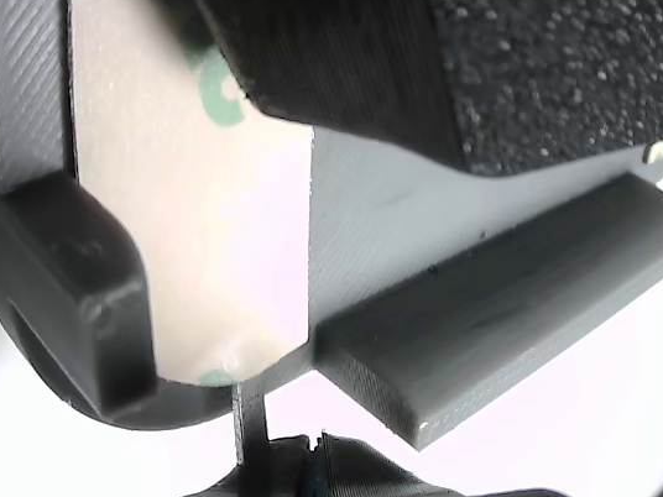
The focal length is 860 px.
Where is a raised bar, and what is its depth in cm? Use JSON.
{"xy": [516, 304], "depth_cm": 13.1}
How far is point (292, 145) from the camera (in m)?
0.098
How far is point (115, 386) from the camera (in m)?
0.067
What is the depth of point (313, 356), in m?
0.123
